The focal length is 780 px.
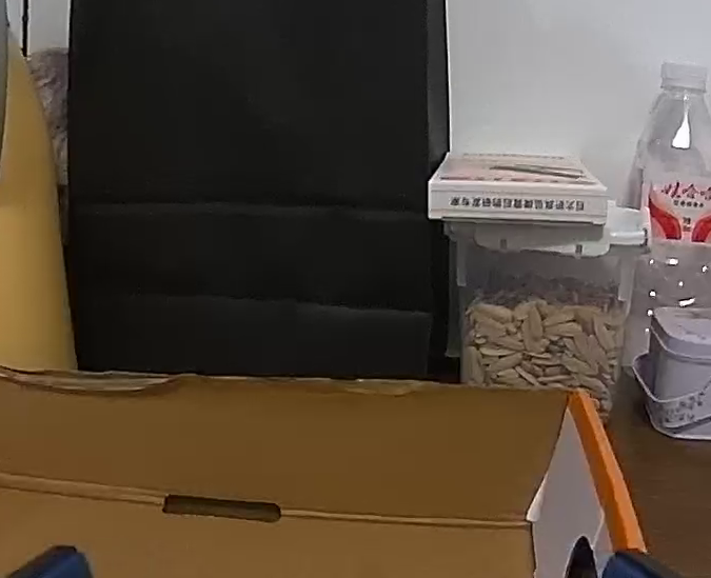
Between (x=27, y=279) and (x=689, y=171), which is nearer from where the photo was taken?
(x=27, y=279)

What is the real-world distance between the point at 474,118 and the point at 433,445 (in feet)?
0.986

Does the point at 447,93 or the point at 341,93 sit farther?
the point at 447,93

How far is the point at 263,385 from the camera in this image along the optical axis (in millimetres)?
349

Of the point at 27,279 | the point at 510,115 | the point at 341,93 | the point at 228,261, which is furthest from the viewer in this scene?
the point at 510,115

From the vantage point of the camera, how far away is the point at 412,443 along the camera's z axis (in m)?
0.345

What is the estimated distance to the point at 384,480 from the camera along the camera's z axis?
35.2cm

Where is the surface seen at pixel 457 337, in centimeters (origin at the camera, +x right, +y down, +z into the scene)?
(6.7, 3.1, 51.0)

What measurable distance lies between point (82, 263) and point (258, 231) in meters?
0.137

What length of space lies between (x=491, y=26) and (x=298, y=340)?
267mm

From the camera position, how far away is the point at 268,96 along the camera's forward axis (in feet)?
1.583

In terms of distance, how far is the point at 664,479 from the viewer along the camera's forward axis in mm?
398

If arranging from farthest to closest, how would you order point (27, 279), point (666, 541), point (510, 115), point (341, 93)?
point (510, 115)
point (341, 93)
point (27, 279)
point (666, 541)

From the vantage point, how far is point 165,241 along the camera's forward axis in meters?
0.517

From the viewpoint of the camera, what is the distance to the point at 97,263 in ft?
1.747

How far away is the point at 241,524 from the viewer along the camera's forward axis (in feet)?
1.162

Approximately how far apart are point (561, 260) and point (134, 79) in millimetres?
302

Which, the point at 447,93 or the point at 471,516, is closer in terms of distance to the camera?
the point at 471,516

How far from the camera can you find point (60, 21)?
0.609 m

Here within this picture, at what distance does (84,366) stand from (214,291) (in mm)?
123

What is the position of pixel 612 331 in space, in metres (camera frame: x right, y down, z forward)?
(0.152, 0.023, 0.445)

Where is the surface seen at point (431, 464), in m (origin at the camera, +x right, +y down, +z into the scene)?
(0.034, 0.079, 0.346)

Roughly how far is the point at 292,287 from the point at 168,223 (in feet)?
0.317
